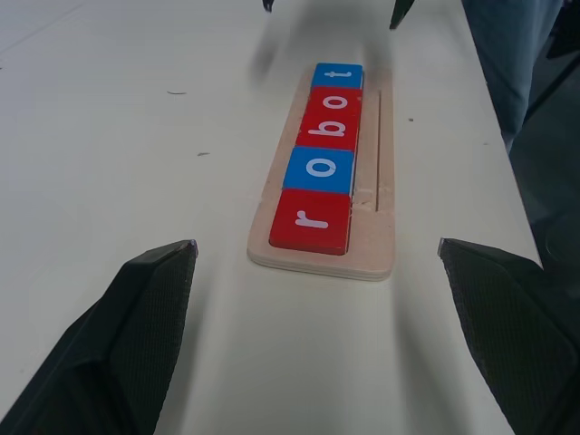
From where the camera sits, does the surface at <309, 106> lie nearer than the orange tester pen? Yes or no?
no orange tester pen visible

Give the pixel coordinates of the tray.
<381, 181>

